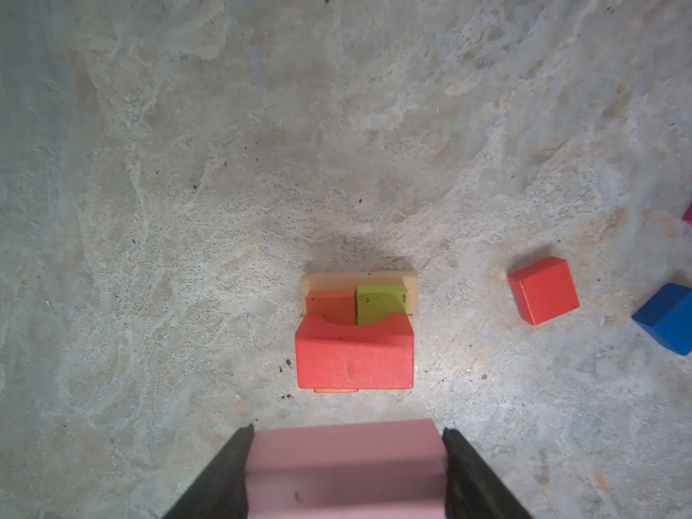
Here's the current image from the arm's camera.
The point at (626, 75) lies at roughly 6.7 in from the camera.
The point at (685, 22) lies at roughly 6.4 in from the camera.
The point at (238, 272) lies at roughly 7.9 in from the camera.
The point at (169, 198) lies at roughly 7.7 in from the camera.
The point at (200, 45) lies at roughly 7.2 in from the camera.
The point at (590, 373) lies at roughly 7.8 in from the camera.
